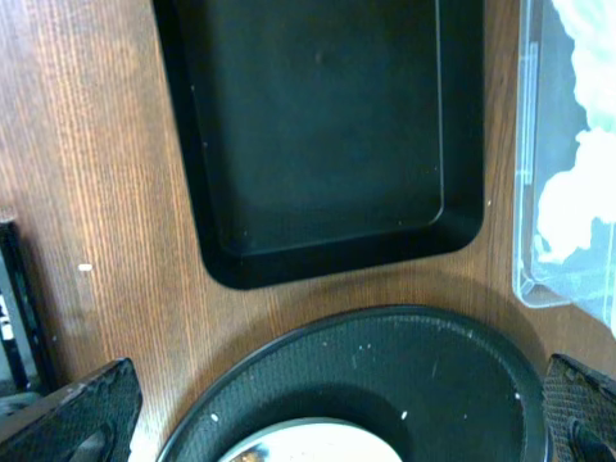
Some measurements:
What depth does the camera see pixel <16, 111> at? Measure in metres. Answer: approximately 0.255 metres
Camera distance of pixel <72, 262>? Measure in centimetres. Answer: approximately 28.1 centimetres
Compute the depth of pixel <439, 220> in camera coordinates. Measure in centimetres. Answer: approximately 31.5 centimetres
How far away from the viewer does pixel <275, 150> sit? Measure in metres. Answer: approximately 0.283 metres
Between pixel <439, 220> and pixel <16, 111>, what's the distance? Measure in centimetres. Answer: approximately 28.3 centimetres
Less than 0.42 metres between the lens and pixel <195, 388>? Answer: yes
